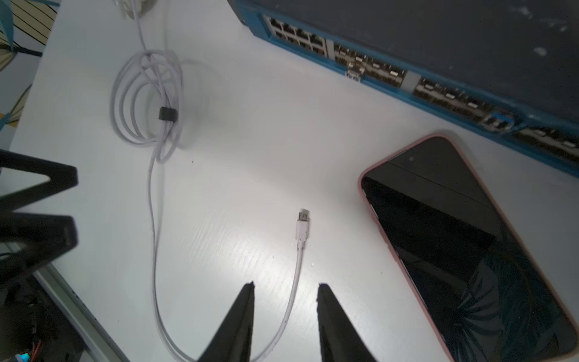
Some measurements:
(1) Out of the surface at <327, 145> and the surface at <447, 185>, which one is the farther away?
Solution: The surface at <327, 145>.
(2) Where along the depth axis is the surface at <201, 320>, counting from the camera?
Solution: Approximately 218mm.
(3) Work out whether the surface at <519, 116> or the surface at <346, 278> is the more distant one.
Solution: The surface at <346, 278>.
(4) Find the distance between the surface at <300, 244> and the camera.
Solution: Approximately 188mm.
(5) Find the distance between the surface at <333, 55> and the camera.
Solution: Approximately 173mm.
